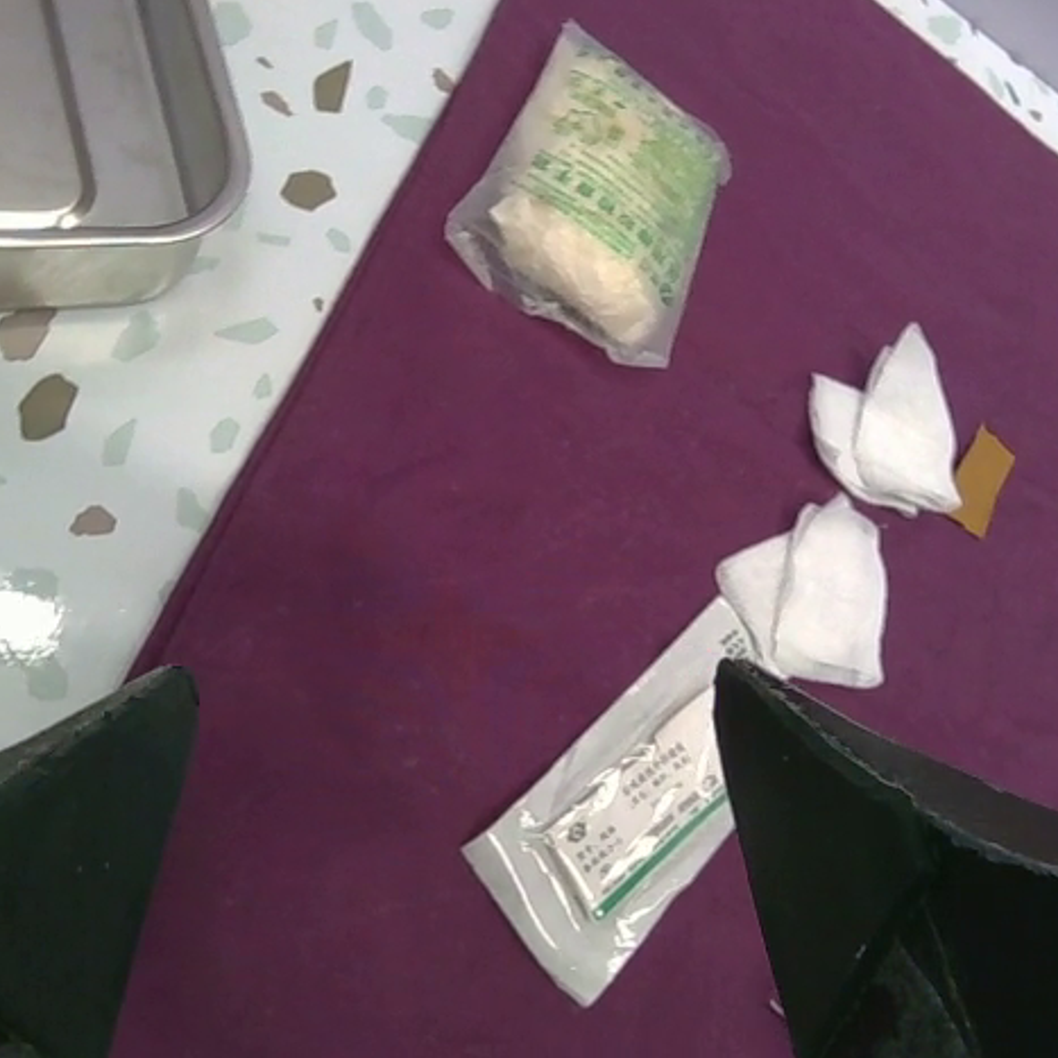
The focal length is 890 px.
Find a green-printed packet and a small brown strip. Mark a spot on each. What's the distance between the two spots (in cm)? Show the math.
Green-printed packet: pixel (596, 193), depth ≈ 30.5 cm
Small brown strip: pixel (986, 483), depth ≈ 39.6 cm
Offset in the image plane ≈ 20.9 cm
Depth offset = 39.6 - 30.5 = 9.1 cm
Total distance = sqrt(offset in the image plane^2 + depth offset^2) = sqrt(20.9^2 + 9.1^2) = 22.8 cm
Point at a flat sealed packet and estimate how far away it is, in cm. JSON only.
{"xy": [637, 828], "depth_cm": 27.0}
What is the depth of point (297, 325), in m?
0.27
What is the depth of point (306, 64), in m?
0.30
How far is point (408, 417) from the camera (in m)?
0.28
